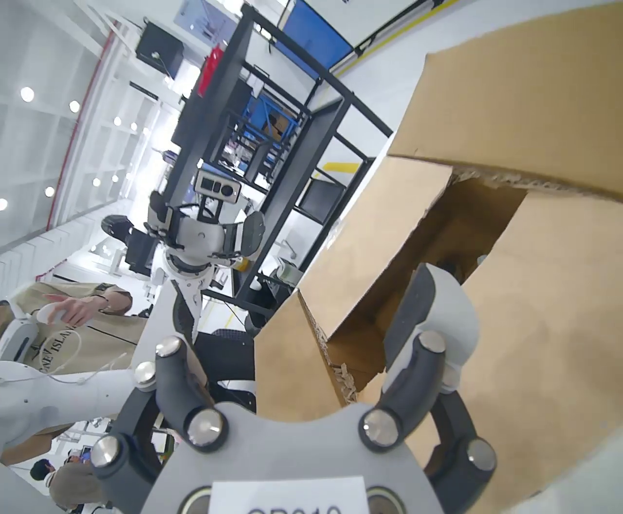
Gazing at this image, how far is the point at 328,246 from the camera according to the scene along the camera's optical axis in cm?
33.4

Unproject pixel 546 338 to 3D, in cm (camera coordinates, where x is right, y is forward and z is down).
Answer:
(13.1, 11.7, 4.2)

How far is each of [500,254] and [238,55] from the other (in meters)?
0.801

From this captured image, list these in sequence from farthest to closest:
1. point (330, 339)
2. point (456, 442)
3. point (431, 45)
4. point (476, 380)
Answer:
point (431, 45)
point (330, 339)
point (476, 380)
point (456, 442)

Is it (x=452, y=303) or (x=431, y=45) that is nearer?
(x=452, y=303)

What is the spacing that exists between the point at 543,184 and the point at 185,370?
22.4cm

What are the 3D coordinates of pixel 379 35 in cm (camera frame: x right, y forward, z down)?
(84.7, 241.7, -249.7)

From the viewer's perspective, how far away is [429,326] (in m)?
0.076

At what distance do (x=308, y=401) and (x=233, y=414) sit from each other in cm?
22.0

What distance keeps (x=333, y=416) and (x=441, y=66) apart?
34.7 centimetres

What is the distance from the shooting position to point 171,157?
658 mm

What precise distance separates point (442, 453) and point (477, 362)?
0.098 metres

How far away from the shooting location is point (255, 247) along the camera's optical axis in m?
0.284

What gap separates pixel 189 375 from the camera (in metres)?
0.072

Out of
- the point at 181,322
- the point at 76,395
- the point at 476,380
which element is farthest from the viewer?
the point at 76,395

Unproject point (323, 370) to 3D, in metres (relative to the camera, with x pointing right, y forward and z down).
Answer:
(0.021, 0.255, 0.122)

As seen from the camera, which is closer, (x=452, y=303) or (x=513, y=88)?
(x=452, y=303)

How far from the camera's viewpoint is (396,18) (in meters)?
2.101

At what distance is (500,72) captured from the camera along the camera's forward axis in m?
0.179

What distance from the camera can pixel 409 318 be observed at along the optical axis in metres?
0.084

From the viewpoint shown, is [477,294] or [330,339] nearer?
[477,294]

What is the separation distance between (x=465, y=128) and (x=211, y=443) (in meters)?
0.278

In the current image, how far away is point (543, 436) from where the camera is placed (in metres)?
0.102
